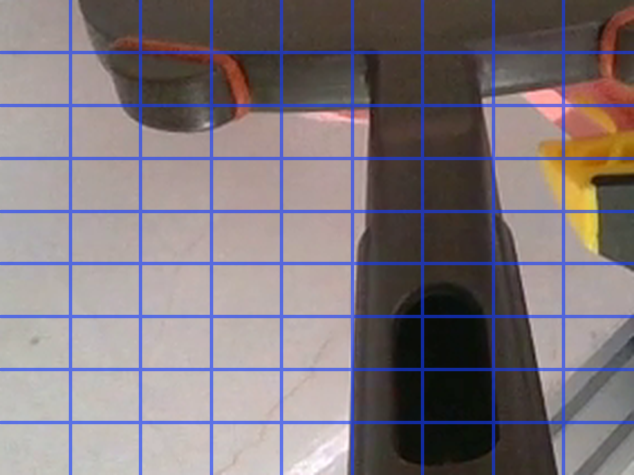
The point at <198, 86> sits 17.0 cm from the camera.
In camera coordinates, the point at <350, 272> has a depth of 35.8 cm.
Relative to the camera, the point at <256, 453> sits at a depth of 33.0 cm.
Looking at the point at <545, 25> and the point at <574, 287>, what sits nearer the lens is the point at <545, 25>.
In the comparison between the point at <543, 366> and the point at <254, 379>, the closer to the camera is the point at <254, 379>.
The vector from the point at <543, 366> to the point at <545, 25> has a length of 26.4 cm.
